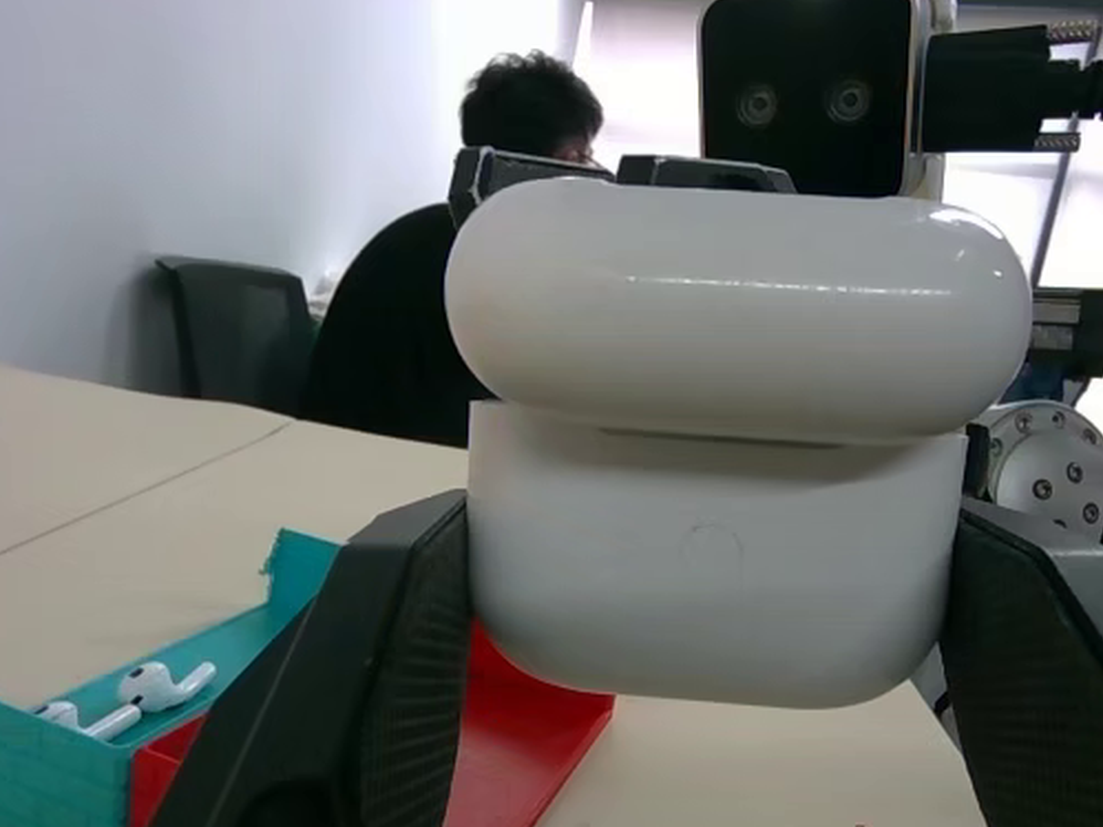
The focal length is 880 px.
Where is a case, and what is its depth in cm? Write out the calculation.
Position in the image: (732, 509)
Edges: (716, 701), (743, 193)
Size in the image = √((743 - 716)² + (701 - 193)²) = 509 px
Actual size ≈ 4.9 cm
Distance from the camera = focal length · actual size / size in the image = 880 · 4.9 / 509 = 8.5 cm
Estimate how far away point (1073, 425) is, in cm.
25.1
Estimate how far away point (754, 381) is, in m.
0.07
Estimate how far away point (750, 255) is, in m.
0.07
